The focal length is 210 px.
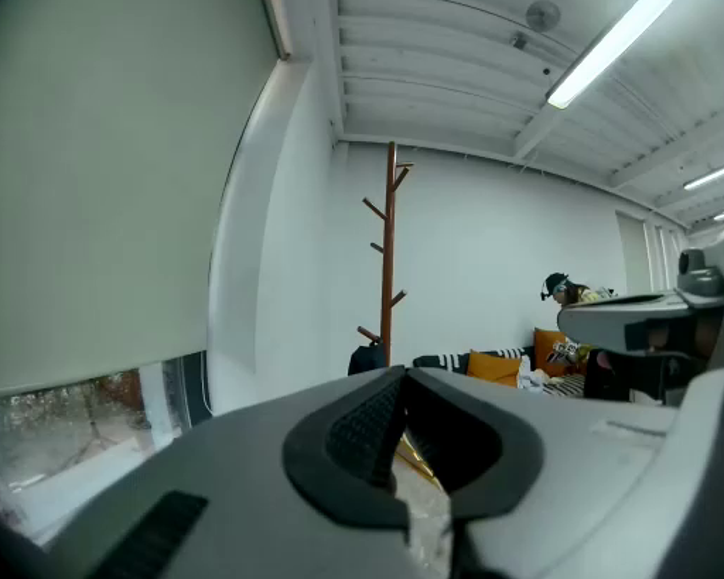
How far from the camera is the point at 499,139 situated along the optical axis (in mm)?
1697

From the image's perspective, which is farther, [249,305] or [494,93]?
[494,93]

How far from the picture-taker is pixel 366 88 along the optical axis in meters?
1.388

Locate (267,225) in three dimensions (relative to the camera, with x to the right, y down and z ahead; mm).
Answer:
(-412, -268, 876)

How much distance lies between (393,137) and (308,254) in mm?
1458

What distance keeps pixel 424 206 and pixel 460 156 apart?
817 mm

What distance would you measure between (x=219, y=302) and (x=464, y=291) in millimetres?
1861

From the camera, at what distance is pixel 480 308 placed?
6.045 ft

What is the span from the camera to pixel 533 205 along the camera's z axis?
1840mm

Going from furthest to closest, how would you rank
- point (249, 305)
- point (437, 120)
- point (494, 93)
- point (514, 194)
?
1. point (514, 194)
2. point (437, 120)
3. point (494, 93)
4. point (249, 305)

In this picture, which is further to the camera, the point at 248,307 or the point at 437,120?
the point at 437,120

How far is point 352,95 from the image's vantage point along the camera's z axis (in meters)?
1.488

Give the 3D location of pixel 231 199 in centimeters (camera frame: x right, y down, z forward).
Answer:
(-60.6, -38.6, 86.2)

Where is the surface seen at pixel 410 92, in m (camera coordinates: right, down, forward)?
(0.367, -1.720, 1.365)

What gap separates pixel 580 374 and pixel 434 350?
4.632ft

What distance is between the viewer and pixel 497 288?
183.9cm

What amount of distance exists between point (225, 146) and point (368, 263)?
139.8 cm

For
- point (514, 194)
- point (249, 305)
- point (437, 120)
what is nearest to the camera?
point (249, 305)

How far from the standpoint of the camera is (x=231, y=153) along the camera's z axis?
829 millimetres

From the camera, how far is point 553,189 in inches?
71.78

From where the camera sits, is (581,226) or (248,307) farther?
(581,226)

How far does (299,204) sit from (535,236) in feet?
7.770

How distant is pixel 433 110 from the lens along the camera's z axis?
5.014 ft
